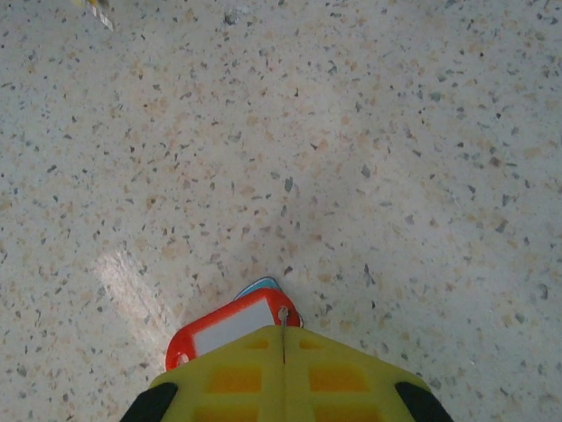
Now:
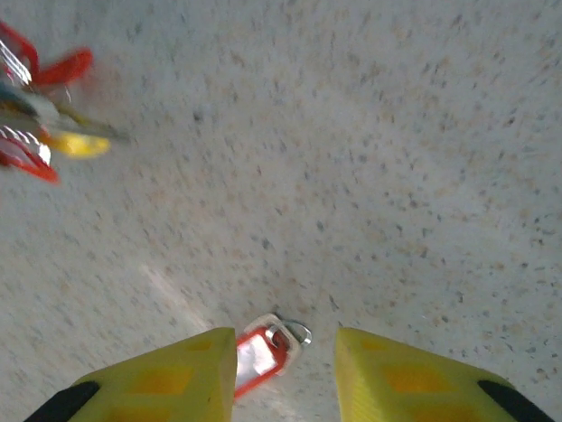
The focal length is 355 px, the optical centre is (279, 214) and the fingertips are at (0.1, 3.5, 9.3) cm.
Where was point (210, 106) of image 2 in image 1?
[246, 9]
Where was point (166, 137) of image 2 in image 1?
[184, 37]
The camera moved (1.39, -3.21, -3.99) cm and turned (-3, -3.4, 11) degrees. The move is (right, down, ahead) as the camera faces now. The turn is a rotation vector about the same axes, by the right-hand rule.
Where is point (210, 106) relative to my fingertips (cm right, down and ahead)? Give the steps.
Same point in image 1: (246, 9)
Lens distortion: small
Corrected for the turn = (246, 9) rotated by (3, 3.4, -11) degrees = (225, -6)
Disparity in y = -6 - 106 = -112 px
Pixels from centre = -6 - 214 = -220 px
Depth = (focal length · move down - pixels from centre · move ahead) / disparity = (355 · (-3.21) - (-220) · (-3.99)) / (-112) = (-1139.55 - 877.8) / (-112) = -2017.35 / (-112) = 18.0 cm
Right of the camera = (x - centre x) · depth / focal length = (210 - 279) · 18.0 / 355 = -3.5 cm
Down from the camera = (y - centre y) · depth / focal length = (106 - 214) · 18.0 / 355 = -5.5 cm
From the fingertips = (right, down, depth) - fingertips = (-3.5, -5.5, 18.0) - (0.1, 3.5, 9.3) = (-3.6, -9.0, 8.7) cm
Between the fingers? no
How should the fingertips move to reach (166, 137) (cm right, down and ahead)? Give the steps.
Same point in image 1: (184, 37)
Lens distortion: small
Corrected for the turn = (184, 37) rotated by (3, 3.4, -11) degrees = (170, 36)
Disparity in y = 36 - 137 = -101 px
Pixels from centre = 36 - 214 = -178 px
Depth = (focal length · move down - pixels from centre · move ahead) / disparity = (355 · (-3.21) - (-178) · (-3.99)) / (-101) = (-1139.55 - 710.22) / (-101) = -1849.77 / (-101) = 18.3 cm
Right of the camera = (x - centre x) · depth / focal length = (166 - 279) · 18.3 / 355 = -5.8 cm
Down from the camera = (y - centre y) · depth / focal length = (137 - 214) · 18.3 / 355 = -4.0 cm
From the fingertips = (right, down, depth) - fingertips = (-5.8, -4.0, 18.3) - (0.1, 3.5, 9.3) = (-5.9, -7.5, 9.0) cm
Between the fingers? no
